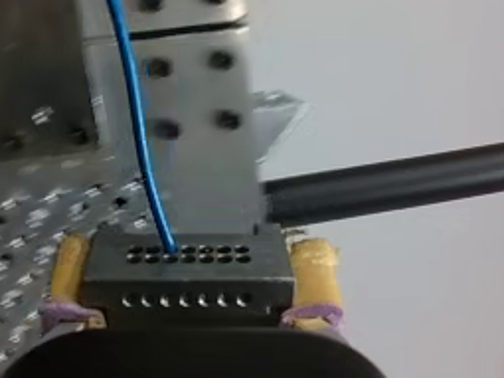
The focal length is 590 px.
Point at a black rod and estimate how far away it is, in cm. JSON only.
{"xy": [346, 192], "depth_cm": 34.7}
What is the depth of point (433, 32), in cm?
33.3
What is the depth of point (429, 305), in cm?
37.8
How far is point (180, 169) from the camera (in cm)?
29.3
